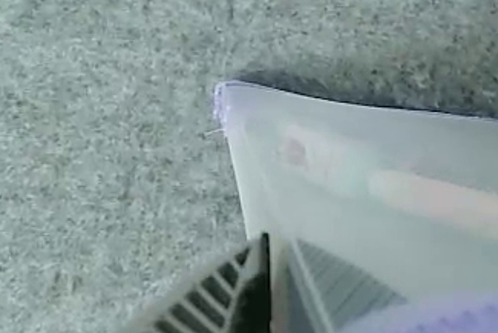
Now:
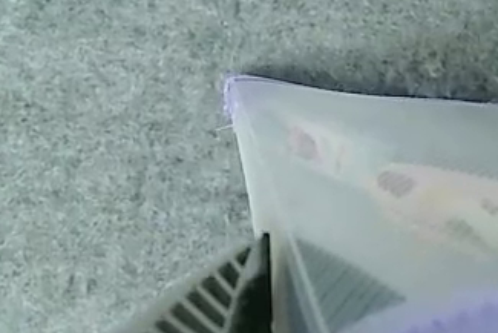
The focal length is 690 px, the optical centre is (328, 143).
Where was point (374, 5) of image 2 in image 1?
[366, 16]
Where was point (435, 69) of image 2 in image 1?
[423, 81]
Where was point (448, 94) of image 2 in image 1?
[435, 105]
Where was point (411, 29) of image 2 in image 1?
[401, 41]
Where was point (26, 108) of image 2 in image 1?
[18, 105]
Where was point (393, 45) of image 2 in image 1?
[382, 55]
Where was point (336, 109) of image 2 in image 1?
[325, 116]
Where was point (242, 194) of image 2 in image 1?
[230, 196]
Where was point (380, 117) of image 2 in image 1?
[368, 125]
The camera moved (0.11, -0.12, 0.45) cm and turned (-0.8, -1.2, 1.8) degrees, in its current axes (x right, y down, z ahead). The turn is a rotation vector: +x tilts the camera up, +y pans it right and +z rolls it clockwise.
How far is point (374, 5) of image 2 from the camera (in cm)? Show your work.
Same point in image 1: (366, 16)
Lens distortion: small
Corrected for the turn = (366, 16) rotated by (0.8, 1.2, -1.8) degrees = (376, 4)
Disparity in x = 376 - 374 = 2 px, too small to triangulate
Estimated depth ~ 29.2 cm
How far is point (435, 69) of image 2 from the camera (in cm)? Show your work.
Same point in image 1: (423, 81)
Lens distortion: small
Corrected for the turn = (423, 81) rotated by (0.8, 1.2, -1.8) degrees = (436, 68)
Disparity in x = 436 - 435 = 1 px, too small to triangulate
Estimated depth ~ 29.0 cm
